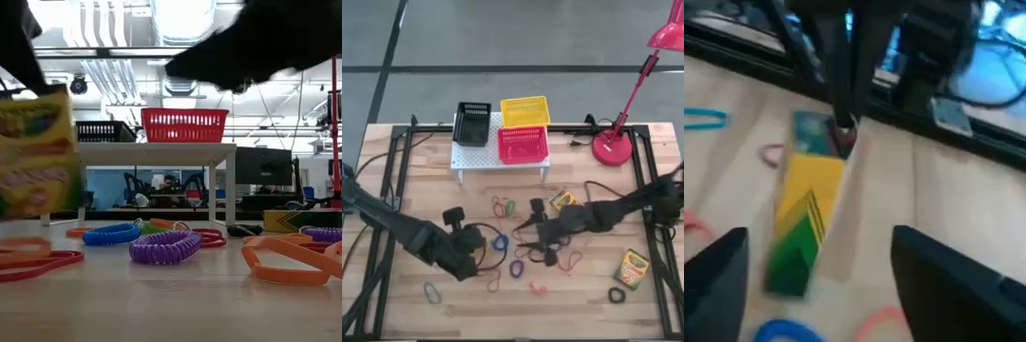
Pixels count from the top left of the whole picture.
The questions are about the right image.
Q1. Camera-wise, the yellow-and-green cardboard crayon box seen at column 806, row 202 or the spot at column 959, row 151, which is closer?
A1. The yellow-and-green cardboard crayon box seen at column 806, row 202.

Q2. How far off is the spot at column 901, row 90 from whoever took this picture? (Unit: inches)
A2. 21 in.

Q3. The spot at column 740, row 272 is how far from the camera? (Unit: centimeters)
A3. 9 cm.

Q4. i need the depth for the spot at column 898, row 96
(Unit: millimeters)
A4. 529 mm.

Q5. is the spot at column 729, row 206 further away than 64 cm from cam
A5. No.

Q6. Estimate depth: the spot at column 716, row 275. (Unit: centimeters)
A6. 7 cm.

